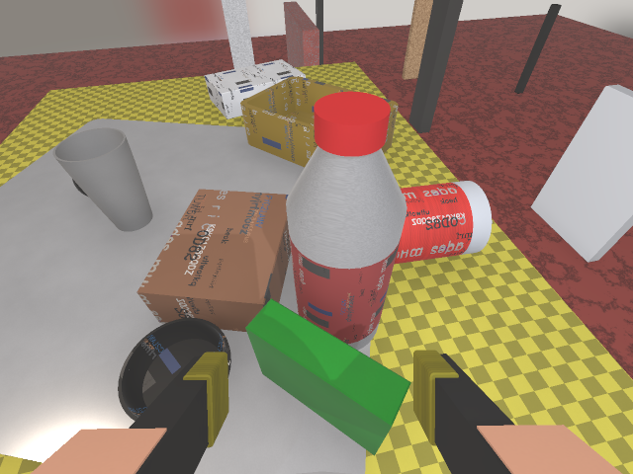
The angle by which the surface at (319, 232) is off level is 62 deg.
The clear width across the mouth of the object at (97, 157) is 50 millimeters.
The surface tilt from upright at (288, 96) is 0 deg.
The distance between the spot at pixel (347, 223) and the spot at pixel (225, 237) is 133 millimeters.
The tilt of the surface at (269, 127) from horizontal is 90 deg.
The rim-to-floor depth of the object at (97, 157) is 81 millimeters.
